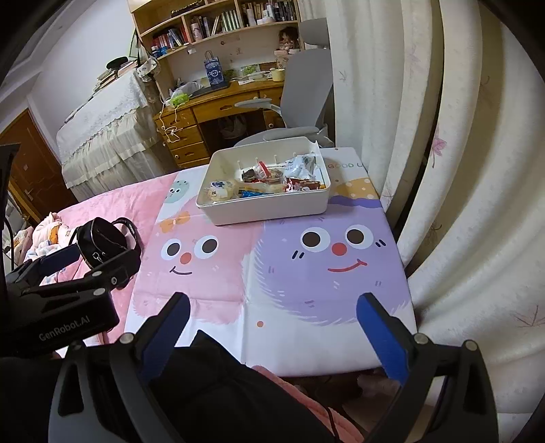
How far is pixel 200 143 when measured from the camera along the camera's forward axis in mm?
1439

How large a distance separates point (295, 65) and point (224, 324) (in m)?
1.195

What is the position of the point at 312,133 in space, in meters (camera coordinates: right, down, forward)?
(0.153, -0.396, 0.735)

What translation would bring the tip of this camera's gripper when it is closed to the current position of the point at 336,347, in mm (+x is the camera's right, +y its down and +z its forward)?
(108, 161, 188)

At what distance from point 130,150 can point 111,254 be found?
1.156 m

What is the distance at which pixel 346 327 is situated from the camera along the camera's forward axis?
0.334 m

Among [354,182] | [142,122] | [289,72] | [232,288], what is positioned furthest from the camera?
[142,122]

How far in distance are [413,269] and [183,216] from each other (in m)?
0.620

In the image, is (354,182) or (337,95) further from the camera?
(337,95)

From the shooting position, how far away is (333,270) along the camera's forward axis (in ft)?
1.326

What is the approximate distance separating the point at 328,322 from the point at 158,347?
0.329m

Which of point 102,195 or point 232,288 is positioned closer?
point 232,288

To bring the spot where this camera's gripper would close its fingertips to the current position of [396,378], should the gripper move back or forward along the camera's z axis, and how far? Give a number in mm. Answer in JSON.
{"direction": "back", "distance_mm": 66}

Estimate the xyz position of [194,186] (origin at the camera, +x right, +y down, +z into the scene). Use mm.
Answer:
(-265, -160, 650)

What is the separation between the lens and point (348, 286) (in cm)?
37.9

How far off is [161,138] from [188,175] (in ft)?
3.637

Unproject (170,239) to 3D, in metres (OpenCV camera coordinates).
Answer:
(-0.287, 0.014, 0.531)

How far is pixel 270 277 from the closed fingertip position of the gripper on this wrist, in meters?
0.295

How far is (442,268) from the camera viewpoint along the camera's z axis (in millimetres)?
235

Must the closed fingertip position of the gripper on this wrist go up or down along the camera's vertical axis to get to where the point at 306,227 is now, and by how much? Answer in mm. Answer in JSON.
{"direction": "up", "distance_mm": 52}

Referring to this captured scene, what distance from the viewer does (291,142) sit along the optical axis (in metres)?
0.574

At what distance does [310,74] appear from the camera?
75.2 cm

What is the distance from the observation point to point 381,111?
1.161 ft

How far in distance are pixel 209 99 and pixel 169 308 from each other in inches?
57.91

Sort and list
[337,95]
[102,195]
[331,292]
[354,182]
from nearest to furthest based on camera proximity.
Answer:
[331,292] → [354,182] → [337,95] → [102,195]

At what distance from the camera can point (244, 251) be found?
0.467 meters

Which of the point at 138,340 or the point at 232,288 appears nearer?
the point at 138,340
